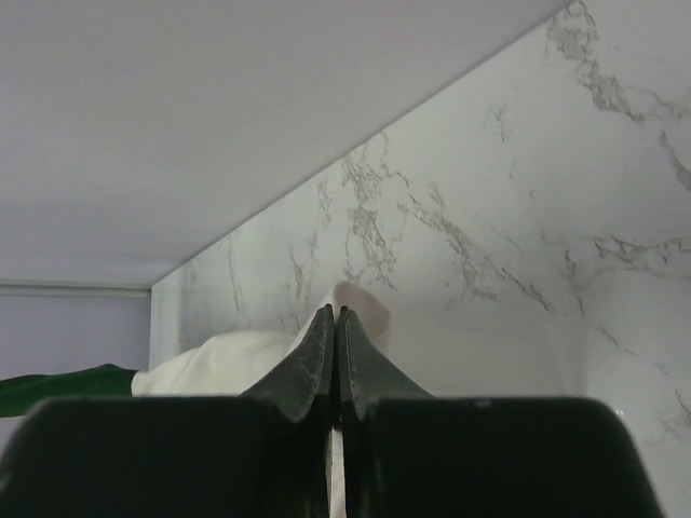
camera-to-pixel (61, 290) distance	84.9 cm.
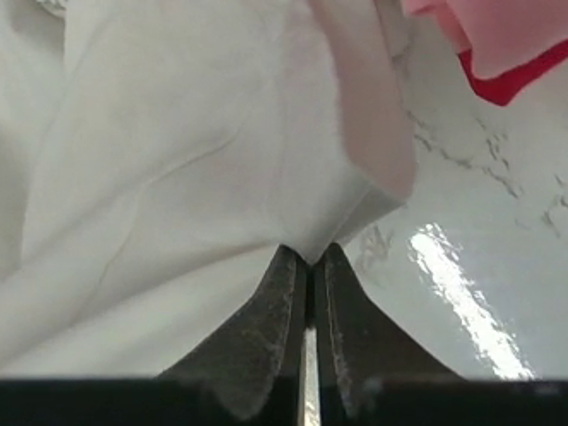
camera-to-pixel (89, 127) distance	29.9 cm.
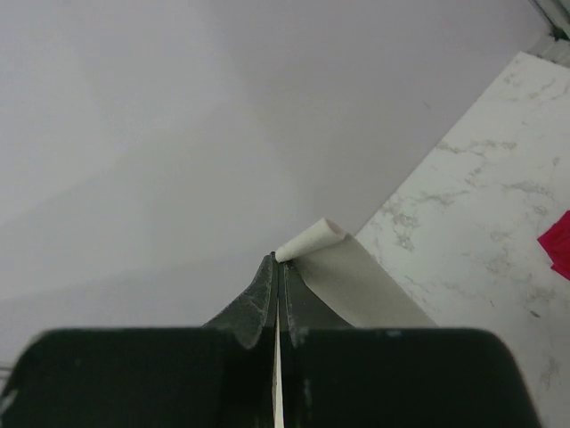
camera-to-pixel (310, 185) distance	67.9 cm.
